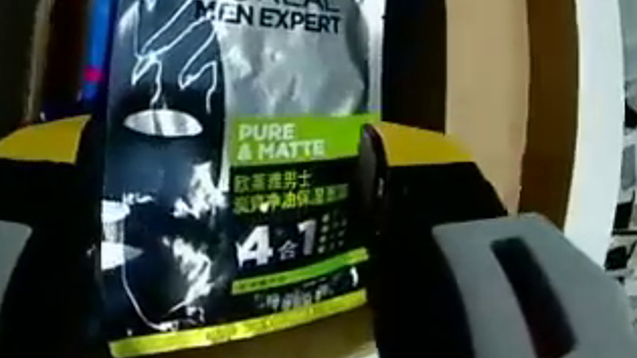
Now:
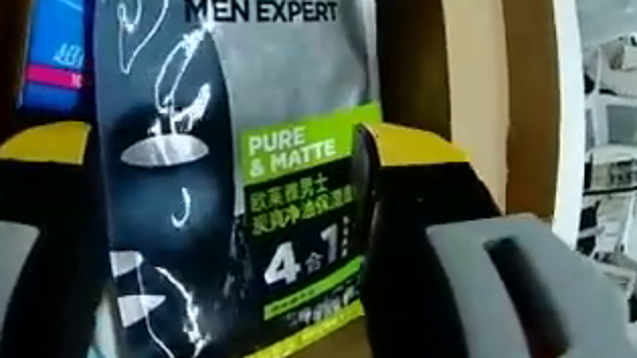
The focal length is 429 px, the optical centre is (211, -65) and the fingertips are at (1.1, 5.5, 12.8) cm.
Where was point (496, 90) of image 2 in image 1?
[512, 105]
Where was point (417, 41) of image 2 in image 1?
[427, 59]
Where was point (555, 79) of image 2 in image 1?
[573, 98]
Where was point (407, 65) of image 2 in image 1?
[414, 81]
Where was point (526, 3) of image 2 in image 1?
[550, 23]
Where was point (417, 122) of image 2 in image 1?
[424, 125]
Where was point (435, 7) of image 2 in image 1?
[442, 23]
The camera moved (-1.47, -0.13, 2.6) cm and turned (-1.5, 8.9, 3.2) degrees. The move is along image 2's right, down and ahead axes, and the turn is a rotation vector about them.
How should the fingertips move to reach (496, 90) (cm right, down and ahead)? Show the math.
In image 1: (512, 105)
Lens distortion: too large to triangulate
Depth ≈ 20.1 cm
Right of the camera ≈ 16.9 cm
Down from the camera ≈ 9.2 cm
From the fingertips = (right, down, depth) − fingertips = (16.9, 9.2, 20.1) − (1.1, 5.5, 12.8) = (15.8, 3.7, 7.3) cm
Between the fingers? no
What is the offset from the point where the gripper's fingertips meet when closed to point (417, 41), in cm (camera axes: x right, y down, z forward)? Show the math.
In image 1: (427, 59)
Lens distortion: significant, but it mostly cancels in the depth
With the camera's turn undone = (427, 59) rotated by (1.5, -8.9, -3.2) degrees = (354, 30)
Parallax in x = 354 − 417 = -63 px
Pixels from centre = 354 − 211 = 143 px
Depth = (focal length × move right − pixels from centre × move ahead) / parallax = (429 × (-1.47) − 143 × 2.6) / (-63) = (-630.63 − 371.8) / (-63) = -1002.43 / (-63) = 15.9 cm
Right of the camera ≈ 8.5 cm
Down from the camera ≈ 4.4 cm
From the fingertips = (right, down, depth) − fingertips = (8.5, 4.4, 15.9) − (1.1, 5.5, 12.8) = (7.4, -1.1, 3.1) cm
Between the fingers? no
